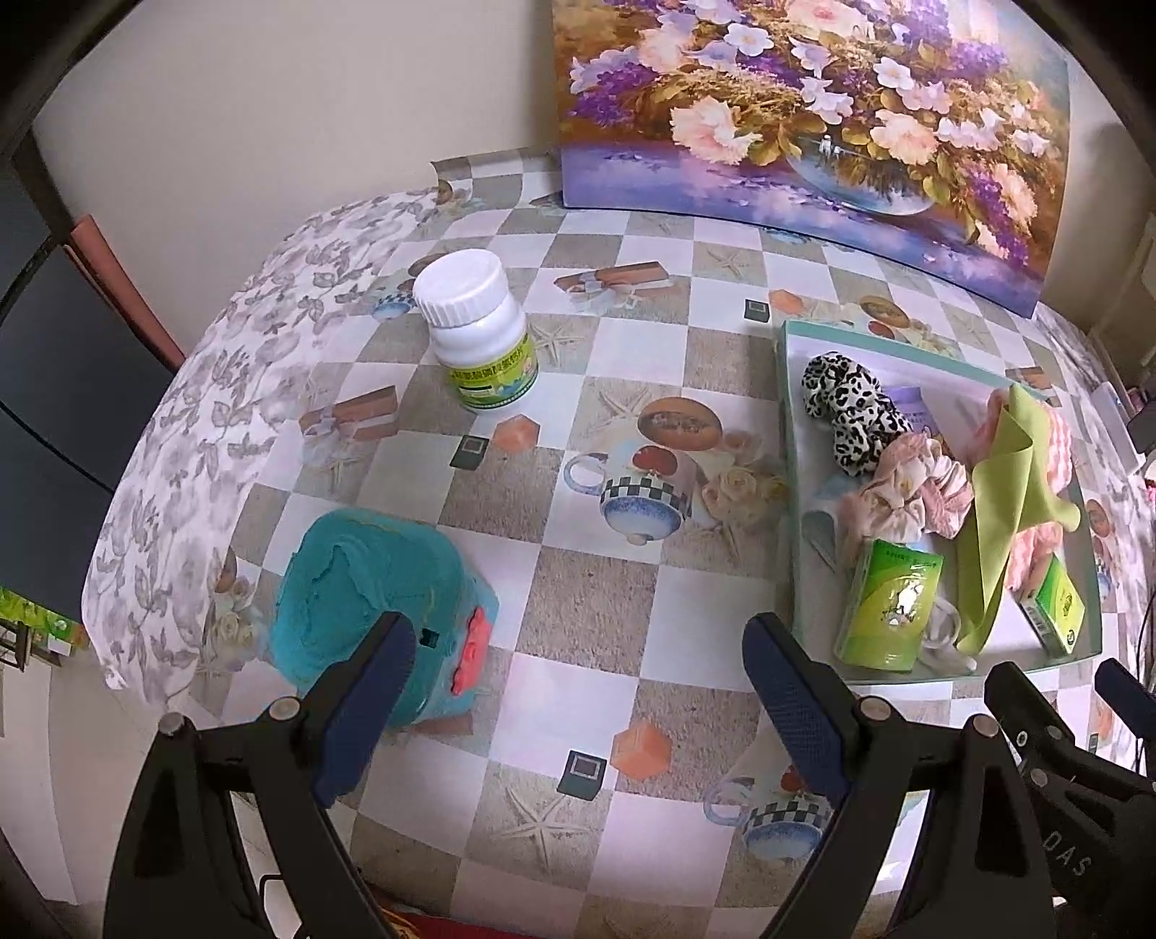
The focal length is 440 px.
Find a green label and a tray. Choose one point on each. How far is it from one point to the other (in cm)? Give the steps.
Green label: at (503, 379), depth: about 25.5 cm
Tray: at (808, 464), depth: about 24.6 cm
Offset across the image: about 19.2 cm
Depth offset = 25.5 - 24.6 = 0.9 cm
Distance = sqrt(offset across the image^2 + depth offset^2) = sqrt(19.2^2 + 0.9^2) = 19.2 cm
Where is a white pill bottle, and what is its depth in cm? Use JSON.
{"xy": [479, 337], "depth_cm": 22.5}
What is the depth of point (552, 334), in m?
0.32
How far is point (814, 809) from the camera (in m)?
0.17
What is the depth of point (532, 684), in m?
0.21
